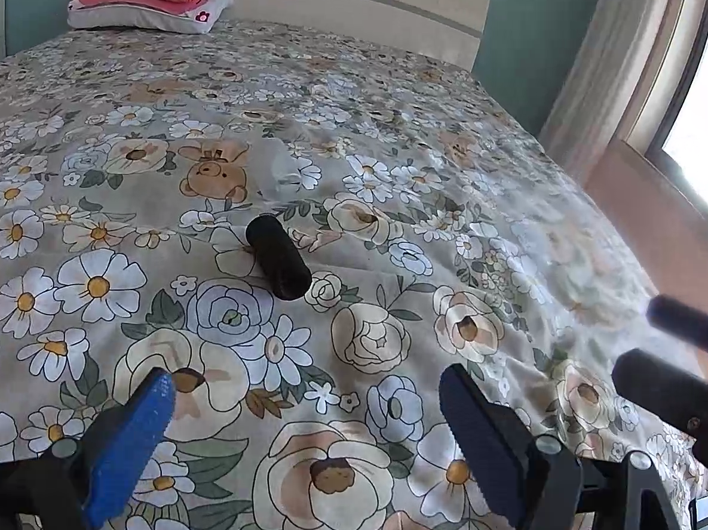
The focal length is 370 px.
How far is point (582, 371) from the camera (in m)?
0.298
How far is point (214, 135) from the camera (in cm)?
47.8
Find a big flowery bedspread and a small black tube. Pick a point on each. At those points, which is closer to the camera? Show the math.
Big flowery bedspread: at (7, 247), depth ≈ 24.8 cm
Small black tube: at (279, 265), depth ≈ 27.3 cm
Depths: 24.8 < 27.3
Closer to the camera: big flowery bedspread
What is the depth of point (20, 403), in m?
0.167
